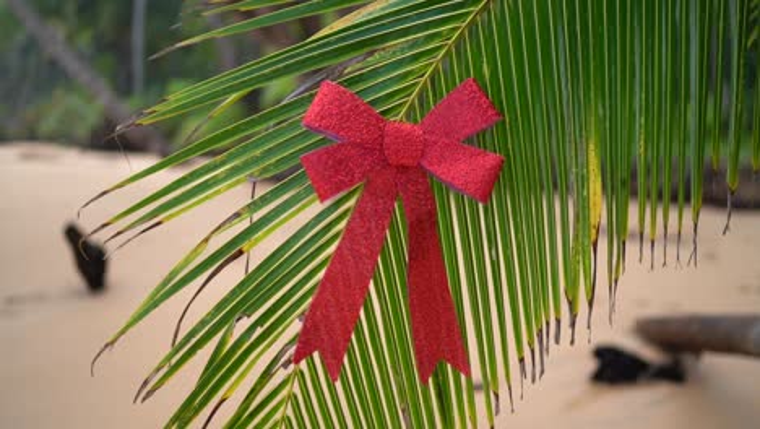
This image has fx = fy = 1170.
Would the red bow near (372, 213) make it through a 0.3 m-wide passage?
Yep

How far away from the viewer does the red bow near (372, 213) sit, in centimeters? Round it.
It's about 91 cm away.

